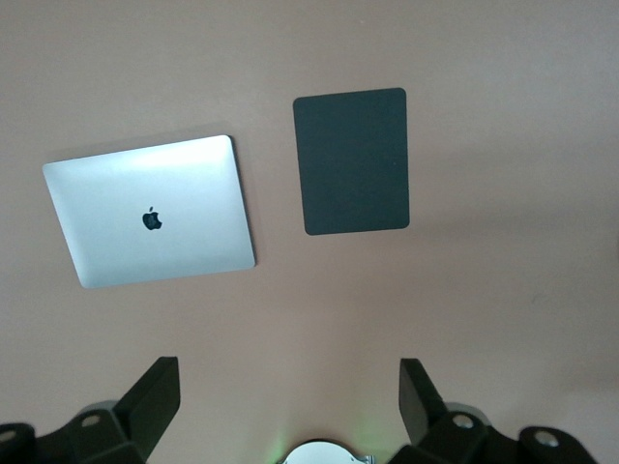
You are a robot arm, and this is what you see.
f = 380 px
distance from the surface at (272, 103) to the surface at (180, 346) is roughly 18 inches
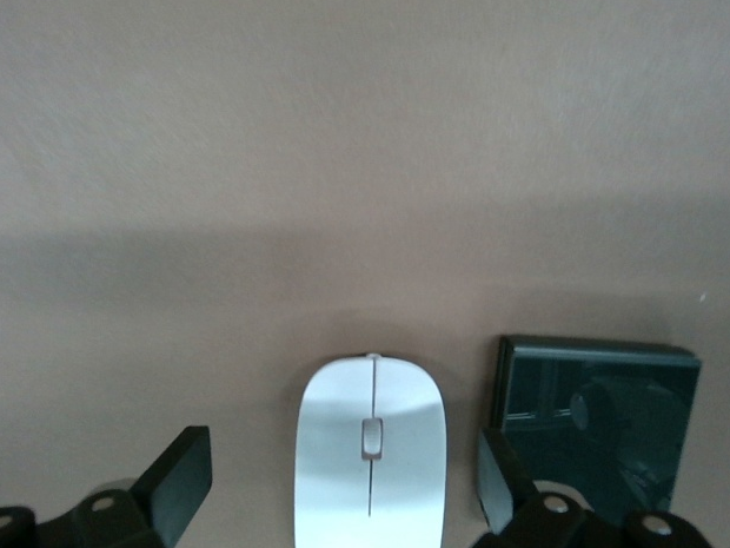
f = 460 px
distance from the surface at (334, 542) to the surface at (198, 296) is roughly 4 inches
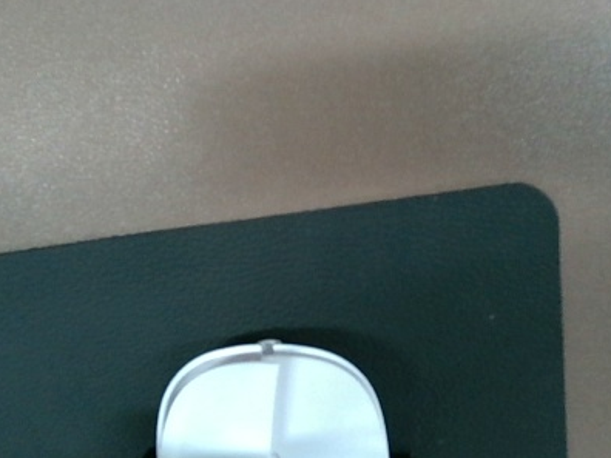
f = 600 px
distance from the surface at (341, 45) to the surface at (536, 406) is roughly 4 inches
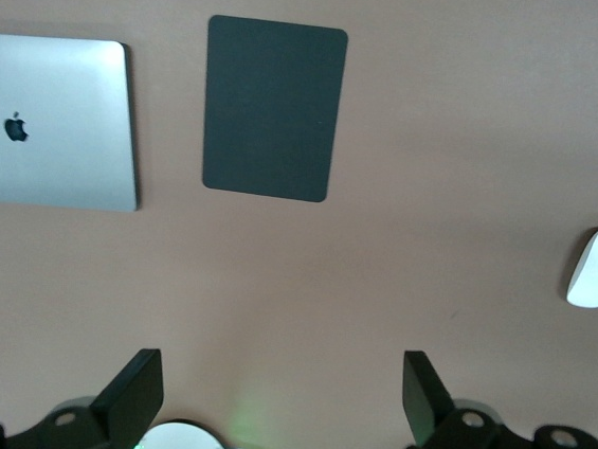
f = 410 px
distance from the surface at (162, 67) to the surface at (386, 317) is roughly 18 inches
